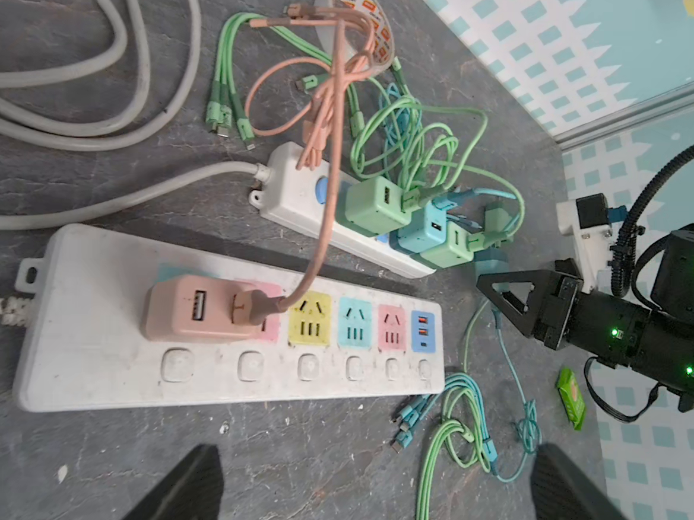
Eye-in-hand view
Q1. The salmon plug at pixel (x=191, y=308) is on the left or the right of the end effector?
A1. left

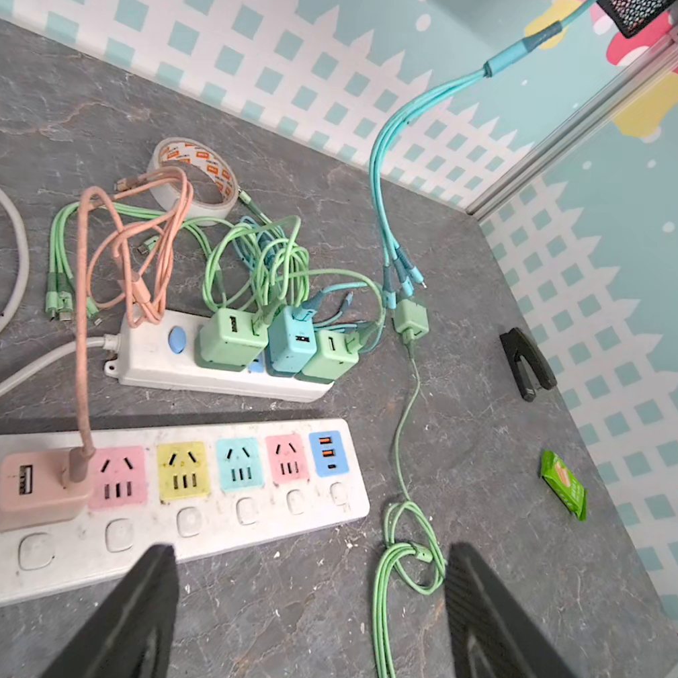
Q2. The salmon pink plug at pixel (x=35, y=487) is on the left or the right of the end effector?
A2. left

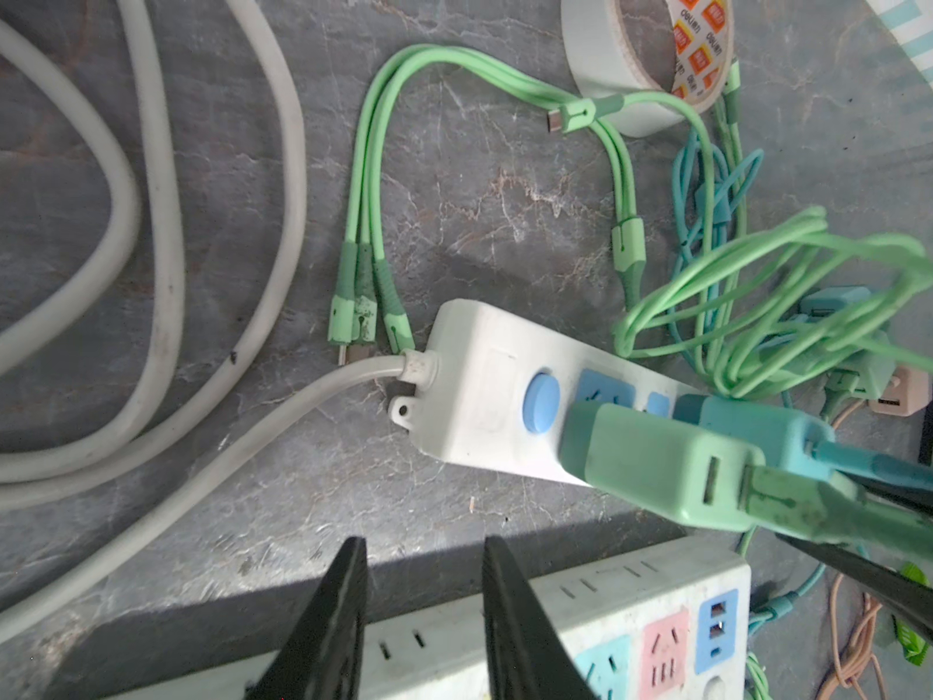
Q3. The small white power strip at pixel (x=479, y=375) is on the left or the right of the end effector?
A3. right

